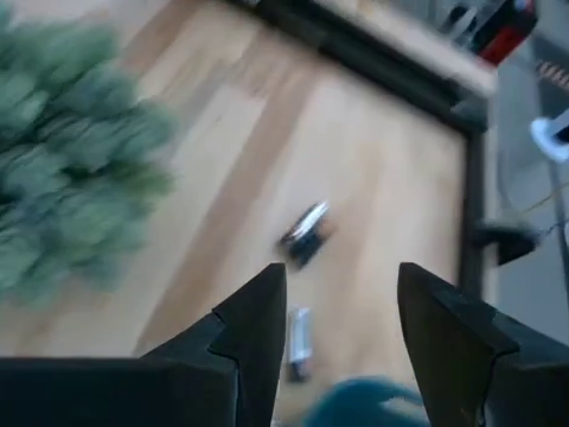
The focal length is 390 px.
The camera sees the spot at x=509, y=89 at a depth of 2.31 m.
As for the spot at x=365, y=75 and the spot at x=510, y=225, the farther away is the spot at x=365, y=75.
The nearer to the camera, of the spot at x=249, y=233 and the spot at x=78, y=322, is the spot at x=78, y=322.
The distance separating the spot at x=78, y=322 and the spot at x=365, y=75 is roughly 0.37 m.
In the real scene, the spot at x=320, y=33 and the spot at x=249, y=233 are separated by 0.26 m, point to point.
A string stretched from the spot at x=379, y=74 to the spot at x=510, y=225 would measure 0.21 m.
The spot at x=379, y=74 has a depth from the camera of 0.43 m.
